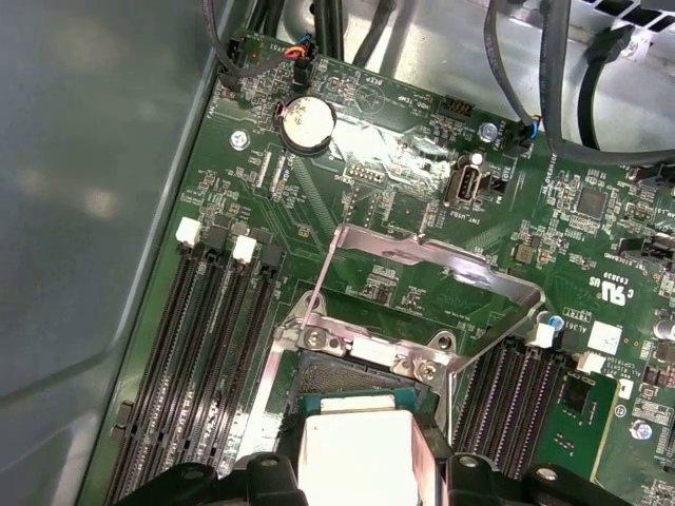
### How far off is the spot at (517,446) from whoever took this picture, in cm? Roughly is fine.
About 17 centimetres from the camera.

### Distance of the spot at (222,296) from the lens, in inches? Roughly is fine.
Depth: 6 inches.

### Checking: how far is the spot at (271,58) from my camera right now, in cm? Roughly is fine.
15 centimetres or so.

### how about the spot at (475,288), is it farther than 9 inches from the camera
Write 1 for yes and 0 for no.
0

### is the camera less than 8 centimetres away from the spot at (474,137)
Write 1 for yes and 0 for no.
0

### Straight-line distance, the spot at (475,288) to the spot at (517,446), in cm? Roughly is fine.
Just about 7 centimetres.

